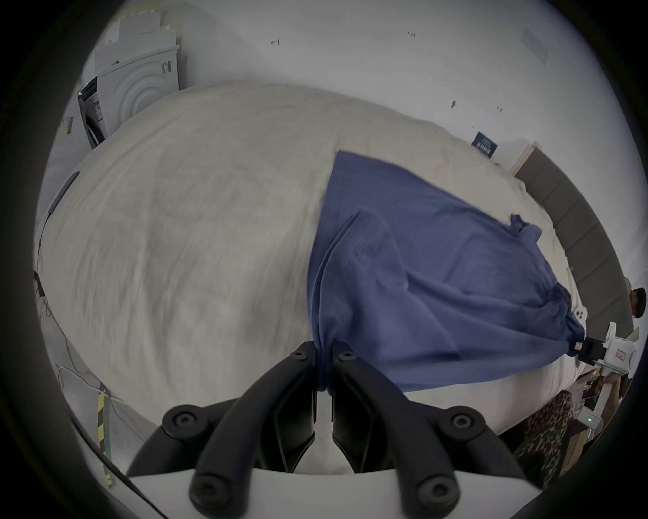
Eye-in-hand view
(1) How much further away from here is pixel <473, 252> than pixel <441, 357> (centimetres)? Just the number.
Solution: 7.9
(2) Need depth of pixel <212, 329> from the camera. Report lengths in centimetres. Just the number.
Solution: 13.2
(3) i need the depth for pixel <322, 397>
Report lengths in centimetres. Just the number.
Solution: 12.7
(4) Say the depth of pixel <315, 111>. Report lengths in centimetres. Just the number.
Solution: 41.1
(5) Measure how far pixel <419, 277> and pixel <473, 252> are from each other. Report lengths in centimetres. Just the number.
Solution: 13.2
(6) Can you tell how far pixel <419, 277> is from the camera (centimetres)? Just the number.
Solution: 18.5
